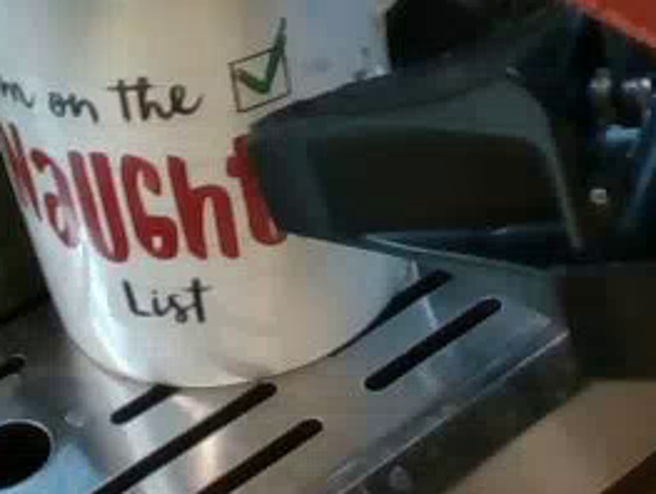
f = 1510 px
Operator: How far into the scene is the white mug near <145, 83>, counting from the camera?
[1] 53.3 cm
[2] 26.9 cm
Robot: 2
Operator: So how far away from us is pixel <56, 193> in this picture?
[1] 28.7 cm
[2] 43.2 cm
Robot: 1
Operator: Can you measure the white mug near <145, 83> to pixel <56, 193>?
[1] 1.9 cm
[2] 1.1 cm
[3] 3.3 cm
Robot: 3
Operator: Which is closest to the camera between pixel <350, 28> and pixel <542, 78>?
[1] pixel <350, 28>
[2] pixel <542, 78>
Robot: 2
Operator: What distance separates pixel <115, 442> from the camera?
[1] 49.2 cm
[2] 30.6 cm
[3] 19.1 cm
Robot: 2
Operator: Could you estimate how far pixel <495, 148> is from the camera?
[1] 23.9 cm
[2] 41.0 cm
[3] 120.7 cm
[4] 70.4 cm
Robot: 1
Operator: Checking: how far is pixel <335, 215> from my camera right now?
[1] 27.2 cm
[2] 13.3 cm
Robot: 1
